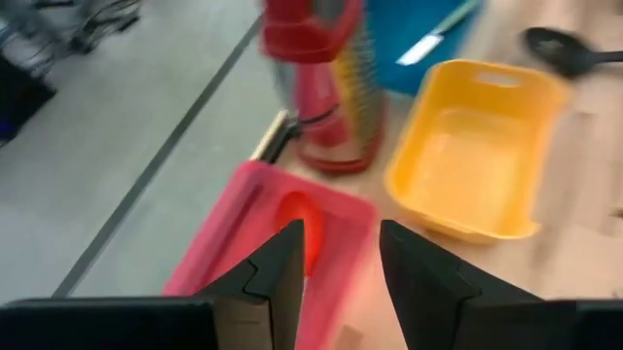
**Question:** does the surface at (291, 227) sit closer to the lens than the surface at (320, 51) does
**Answer:** yes

**Question:** Can you tell how far the surface at (431, 119) is from the camera? A rough figure will do.
**Answer:** 0.43 m

**Question:** Which is the more distant of the surface at (485, 327) and the surface at (70, 201)?
**Answer:** the surface at (70, 201)

